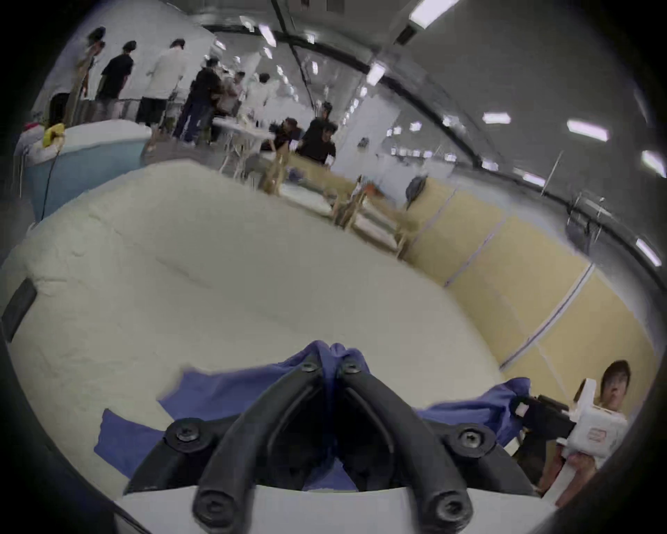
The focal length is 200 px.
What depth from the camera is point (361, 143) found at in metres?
5.498

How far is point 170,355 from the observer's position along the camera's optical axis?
22.1 cm

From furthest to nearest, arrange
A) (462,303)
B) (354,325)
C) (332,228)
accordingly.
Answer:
(462,303), (332,228), (354,325)

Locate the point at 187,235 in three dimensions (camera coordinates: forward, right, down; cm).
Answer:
(42.3, -38.4, -8.6)

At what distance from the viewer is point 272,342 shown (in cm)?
35.5

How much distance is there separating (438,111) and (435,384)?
8.152m

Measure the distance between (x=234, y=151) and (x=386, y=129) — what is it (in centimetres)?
576.9

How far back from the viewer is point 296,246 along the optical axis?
67.8 cm

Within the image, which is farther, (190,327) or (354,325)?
(354,325)

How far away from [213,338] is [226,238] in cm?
31.1

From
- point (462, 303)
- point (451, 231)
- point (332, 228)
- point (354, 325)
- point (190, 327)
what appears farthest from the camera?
point (451, 231)

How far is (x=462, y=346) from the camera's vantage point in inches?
29.78

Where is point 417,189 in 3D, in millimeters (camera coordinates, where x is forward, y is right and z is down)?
(2885, 1360, -1275)

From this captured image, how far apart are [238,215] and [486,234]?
203.9cm

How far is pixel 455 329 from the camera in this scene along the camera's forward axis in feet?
2.852

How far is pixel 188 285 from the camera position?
0.333 metres

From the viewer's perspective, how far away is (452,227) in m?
2.008

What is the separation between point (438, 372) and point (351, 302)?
380 millimetres

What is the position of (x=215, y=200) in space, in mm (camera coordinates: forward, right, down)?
(626, -439, -254)

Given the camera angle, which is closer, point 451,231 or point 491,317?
point 491,317

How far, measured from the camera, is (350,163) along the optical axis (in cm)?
593.6

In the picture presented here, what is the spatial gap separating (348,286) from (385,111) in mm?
6878
